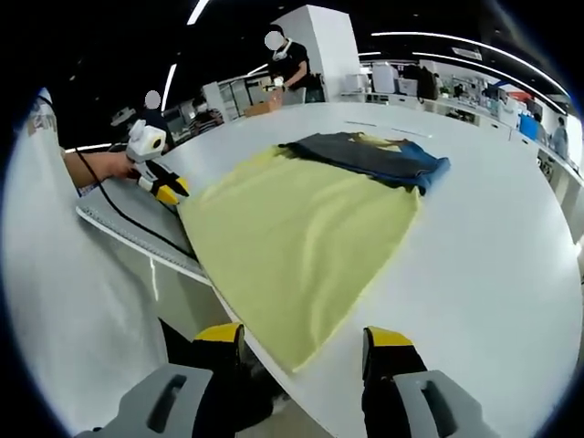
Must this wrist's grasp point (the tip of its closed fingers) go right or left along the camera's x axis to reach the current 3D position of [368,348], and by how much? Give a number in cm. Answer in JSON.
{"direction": "right", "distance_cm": 2.2}

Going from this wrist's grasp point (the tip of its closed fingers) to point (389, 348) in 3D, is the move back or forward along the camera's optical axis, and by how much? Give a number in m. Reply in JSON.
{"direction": "back", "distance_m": 0.057}

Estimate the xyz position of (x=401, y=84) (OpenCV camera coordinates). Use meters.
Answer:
(1.276, -1.851, 1.586)

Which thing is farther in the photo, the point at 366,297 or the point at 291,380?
the point at 366,297

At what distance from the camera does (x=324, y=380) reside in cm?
9.7

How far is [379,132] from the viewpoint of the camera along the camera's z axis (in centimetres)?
44.0

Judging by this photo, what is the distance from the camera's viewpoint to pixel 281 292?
0.504 ft

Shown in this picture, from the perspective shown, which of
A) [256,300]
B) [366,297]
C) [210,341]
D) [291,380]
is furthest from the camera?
[256,300]

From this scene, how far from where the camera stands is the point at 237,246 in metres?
0.210

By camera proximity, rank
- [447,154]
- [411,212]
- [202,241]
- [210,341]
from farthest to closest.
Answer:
[447,154], [202,241], [411,212], [210,341]

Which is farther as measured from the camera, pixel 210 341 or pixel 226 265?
pixel 226 265

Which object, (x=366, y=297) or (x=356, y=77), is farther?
(x=356, y=77)

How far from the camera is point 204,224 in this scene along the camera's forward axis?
26.3 centimetres

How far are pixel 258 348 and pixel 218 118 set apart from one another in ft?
8.199

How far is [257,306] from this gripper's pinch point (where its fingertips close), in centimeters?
5.0

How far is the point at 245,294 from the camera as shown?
0.161 meters

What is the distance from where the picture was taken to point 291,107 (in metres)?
1.205

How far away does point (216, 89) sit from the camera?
435.4cm

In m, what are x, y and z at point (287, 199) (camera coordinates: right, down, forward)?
(-0.014, -0.047, 0.259)

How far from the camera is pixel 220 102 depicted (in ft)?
15.227

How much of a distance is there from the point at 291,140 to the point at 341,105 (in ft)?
2.317

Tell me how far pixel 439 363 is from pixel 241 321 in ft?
0.508

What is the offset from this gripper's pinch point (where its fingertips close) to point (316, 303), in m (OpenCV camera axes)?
(0.002, -0.003, 0.010)

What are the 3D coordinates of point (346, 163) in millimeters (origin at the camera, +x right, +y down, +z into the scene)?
(78, -116, 296)

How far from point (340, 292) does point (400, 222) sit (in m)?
0.104

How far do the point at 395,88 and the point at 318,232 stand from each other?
8.764 ft

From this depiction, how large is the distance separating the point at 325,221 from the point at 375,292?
9.8 cm
